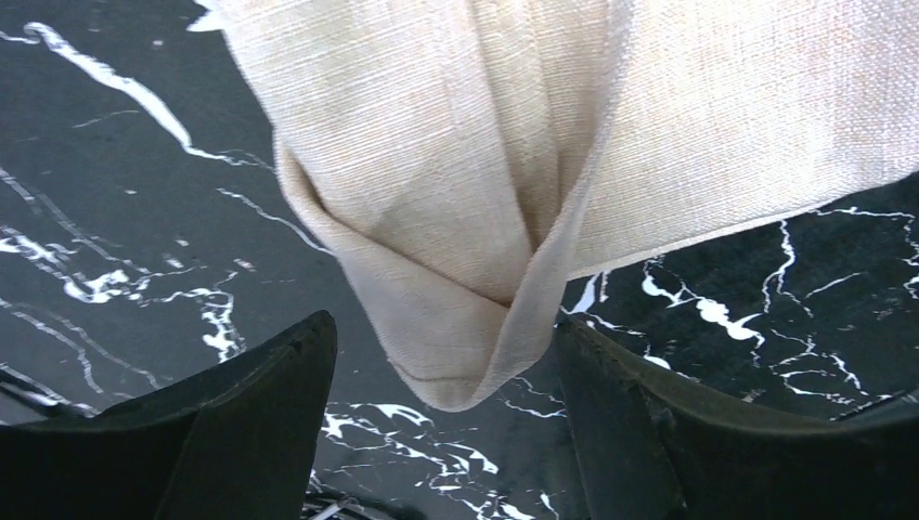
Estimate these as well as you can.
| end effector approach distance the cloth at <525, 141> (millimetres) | 18 |
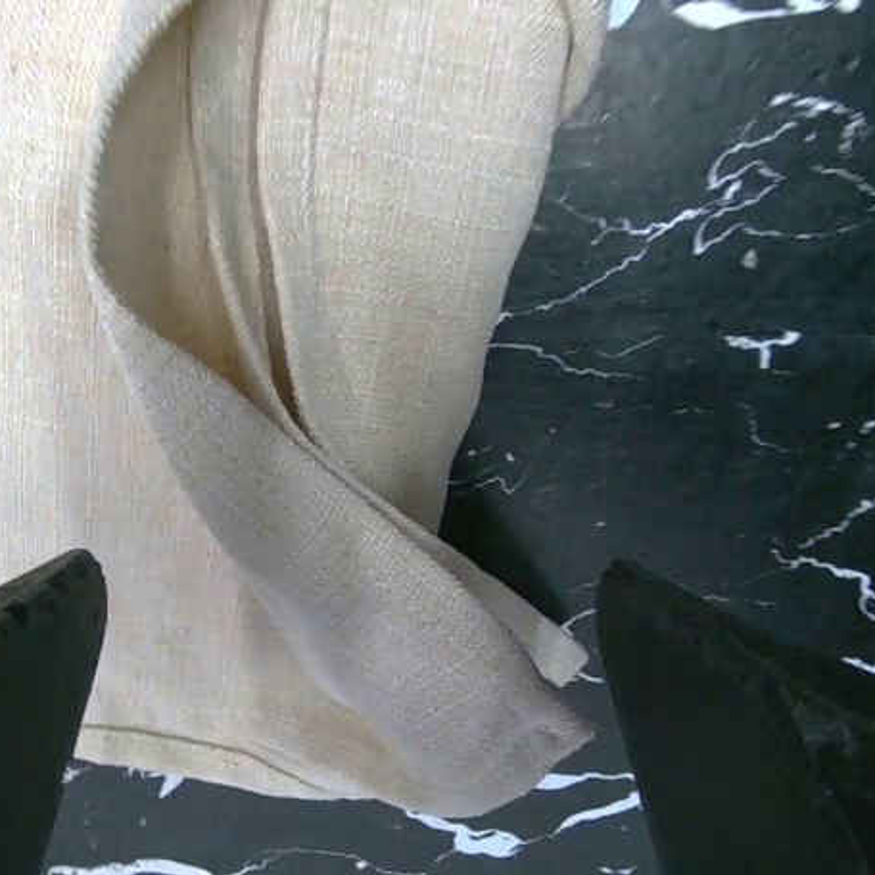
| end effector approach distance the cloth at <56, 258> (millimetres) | 56 |
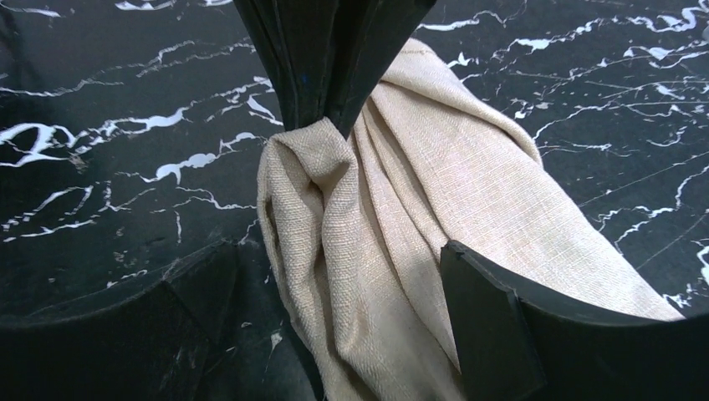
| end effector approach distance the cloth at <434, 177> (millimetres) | 42 |
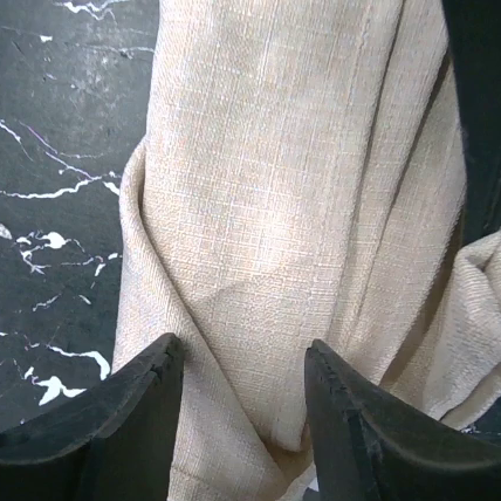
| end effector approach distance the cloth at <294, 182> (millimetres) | 41 |
